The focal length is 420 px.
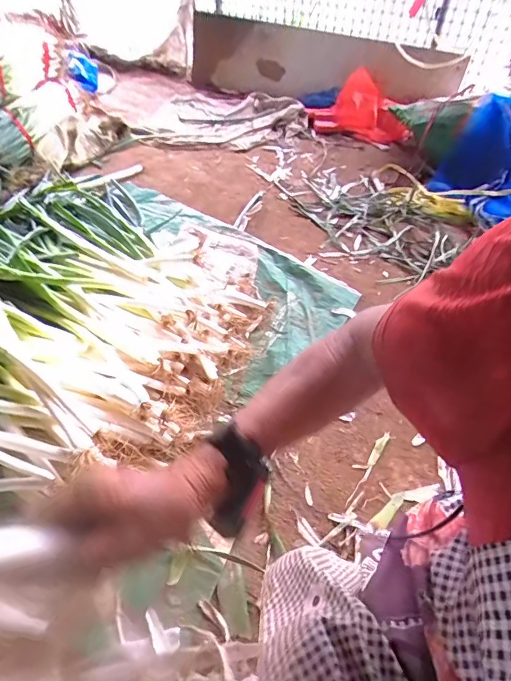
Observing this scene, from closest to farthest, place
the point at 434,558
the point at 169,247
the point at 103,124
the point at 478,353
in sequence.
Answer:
the point at 478,353 < the point at 434,558 < the point at 169,247 < the point at 103,124

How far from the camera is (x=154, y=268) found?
3.495 feet

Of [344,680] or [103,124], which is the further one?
[103,124]

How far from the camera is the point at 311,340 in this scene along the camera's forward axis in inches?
41.88

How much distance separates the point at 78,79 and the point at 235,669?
7.362ft

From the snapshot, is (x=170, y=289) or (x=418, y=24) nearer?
(x=170, y=289)

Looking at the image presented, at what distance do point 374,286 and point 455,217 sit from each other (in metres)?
0.350

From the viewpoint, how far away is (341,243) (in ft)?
4.222

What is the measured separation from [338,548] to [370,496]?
12.1 cm

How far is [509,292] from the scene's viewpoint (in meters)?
0.217

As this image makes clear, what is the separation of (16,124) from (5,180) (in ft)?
0.784

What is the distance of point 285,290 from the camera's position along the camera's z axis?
117.3 centimetres

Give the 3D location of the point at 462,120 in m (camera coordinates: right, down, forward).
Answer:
(0.632, -0.671, 1.273)

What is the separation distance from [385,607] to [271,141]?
1665 mm

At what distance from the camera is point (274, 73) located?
185.9cm

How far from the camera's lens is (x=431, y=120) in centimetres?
132.4

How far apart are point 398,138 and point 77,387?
1384 millimetres

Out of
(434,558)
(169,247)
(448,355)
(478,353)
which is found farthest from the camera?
(169,247)

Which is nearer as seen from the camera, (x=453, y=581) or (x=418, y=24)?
(x=453, y=581)

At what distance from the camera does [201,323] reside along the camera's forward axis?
0.952m

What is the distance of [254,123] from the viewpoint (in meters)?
1.687

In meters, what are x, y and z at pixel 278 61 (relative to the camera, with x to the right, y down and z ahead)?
(0.097, -1.195, 1.792)

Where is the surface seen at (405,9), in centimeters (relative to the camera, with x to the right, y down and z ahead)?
(47.7, -105.4, 132.9)
